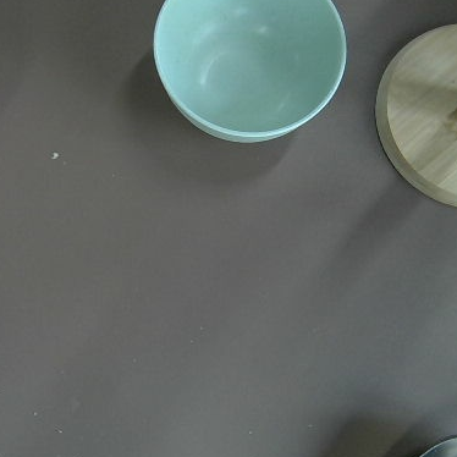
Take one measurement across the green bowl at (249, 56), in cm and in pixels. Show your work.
True size: about 13.1 cm
Opposite edges: (155, 62), (345, 62)
Size in the image = 345 - 155 = 190 px
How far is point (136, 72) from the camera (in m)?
0.446
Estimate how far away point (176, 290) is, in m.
0.422
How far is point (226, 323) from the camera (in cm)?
41.9
